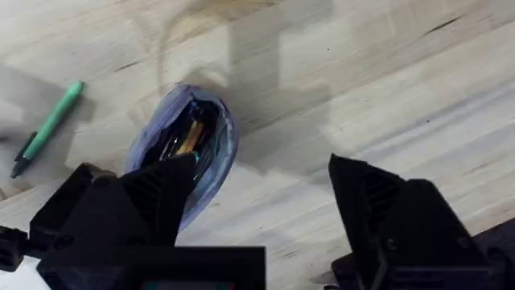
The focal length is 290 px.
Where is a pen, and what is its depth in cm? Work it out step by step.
Pixel: (47, 124)
Opposite edges: (10, 175), (84, 83)
Apparent size = √((84 − 10)² + (175 − 83)²) = 118 px
Physical size ≈ 14.6 cm
Distance = focal length × physical size ÷ apparent size = 290 × 14.6 ÷ 118 = 35.9 cm
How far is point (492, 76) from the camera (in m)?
0.42
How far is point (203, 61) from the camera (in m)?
0.36
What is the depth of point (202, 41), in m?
0.35
